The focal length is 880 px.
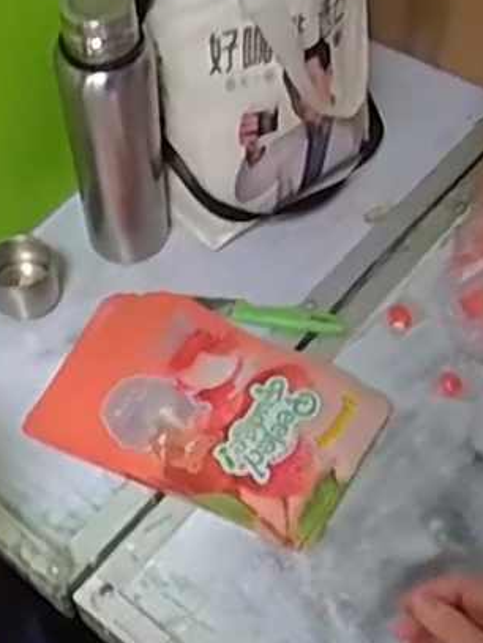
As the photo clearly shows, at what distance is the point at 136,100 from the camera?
27.53 inches

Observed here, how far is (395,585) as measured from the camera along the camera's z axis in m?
0.644

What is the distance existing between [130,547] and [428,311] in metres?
0.334

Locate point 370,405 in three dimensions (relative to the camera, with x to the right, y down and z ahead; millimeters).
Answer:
(106, 70, 724)

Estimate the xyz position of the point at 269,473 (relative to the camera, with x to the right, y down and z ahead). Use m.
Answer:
(0.021, 0.117, 0.670)

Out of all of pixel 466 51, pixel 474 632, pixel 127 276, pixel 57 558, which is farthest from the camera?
pixel 466 51

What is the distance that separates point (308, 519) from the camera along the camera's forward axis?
65.4cm

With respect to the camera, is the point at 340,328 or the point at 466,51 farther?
the point at 466,51

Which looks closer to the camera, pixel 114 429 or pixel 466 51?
pixel 114 429

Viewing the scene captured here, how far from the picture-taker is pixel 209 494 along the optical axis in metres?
0.666

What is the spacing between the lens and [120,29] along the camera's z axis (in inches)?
25.62

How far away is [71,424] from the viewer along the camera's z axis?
719mm

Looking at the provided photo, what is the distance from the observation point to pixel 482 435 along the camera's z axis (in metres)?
0.732

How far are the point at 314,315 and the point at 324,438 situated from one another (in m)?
0.148

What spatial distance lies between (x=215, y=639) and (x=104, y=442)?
184 mm

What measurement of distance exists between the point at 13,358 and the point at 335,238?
32.4 cm

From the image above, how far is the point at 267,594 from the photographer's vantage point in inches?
25.54

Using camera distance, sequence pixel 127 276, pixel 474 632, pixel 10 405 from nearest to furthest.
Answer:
pixel 474 632 < pixel 10 405 < pixel 127 276

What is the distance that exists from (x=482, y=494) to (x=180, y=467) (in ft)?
0.786

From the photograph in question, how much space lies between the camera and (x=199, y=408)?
0.718 m

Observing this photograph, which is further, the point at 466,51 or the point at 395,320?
the point at 466,51

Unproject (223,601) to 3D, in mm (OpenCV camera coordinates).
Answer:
(-14, 211, 646)

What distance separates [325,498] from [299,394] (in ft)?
0.291
